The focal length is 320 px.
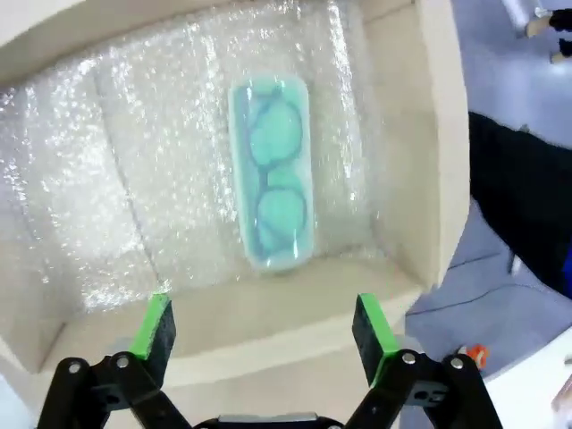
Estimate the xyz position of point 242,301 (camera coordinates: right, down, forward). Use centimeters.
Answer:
(-3.6, 6.7, 26.2)

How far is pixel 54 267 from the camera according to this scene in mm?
254

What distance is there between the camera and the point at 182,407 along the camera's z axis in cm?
34.9

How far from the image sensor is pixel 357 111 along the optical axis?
10.10 inches

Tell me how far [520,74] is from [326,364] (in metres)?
1.828

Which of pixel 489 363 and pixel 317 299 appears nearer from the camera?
pixel 317 299

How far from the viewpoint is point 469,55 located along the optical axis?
1.225 m

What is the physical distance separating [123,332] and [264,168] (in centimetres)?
18.4

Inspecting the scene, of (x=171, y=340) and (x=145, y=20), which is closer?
(x=171, y=340)

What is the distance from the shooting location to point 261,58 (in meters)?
0.238

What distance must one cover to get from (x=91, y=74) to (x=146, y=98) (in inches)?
2.15

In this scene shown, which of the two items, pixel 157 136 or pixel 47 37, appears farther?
pixel 157 136

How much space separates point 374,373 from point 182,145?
21.8 centimetres

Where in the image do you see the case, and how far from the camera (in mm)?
(271, 196), 249 mm

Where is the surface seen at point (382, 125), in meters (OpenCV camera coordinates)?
(0.077, -0.076, 0.243)

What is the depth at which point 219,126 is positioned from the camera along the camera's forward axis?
0.820 ft

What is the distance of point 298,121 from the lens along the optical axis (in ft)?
0.778

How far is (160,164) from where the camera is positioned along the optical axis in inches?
9.87
